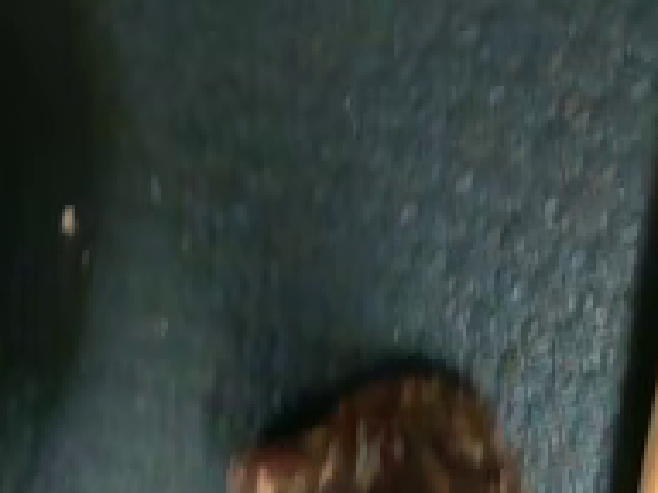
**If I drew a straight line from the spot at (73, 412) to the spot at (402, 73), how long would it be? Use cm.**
Close to 5.2 cm.

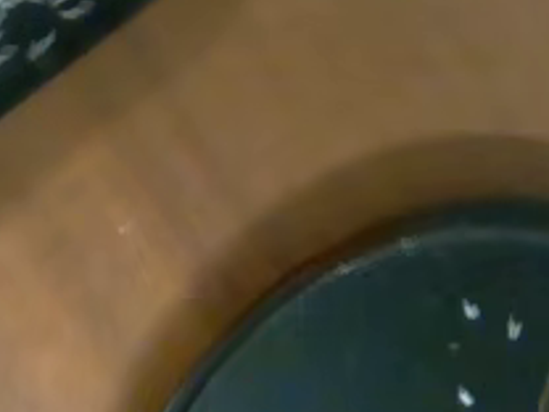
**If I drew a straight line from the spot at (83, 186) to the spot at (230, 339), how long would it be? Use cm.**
Close to 8.8 cm.

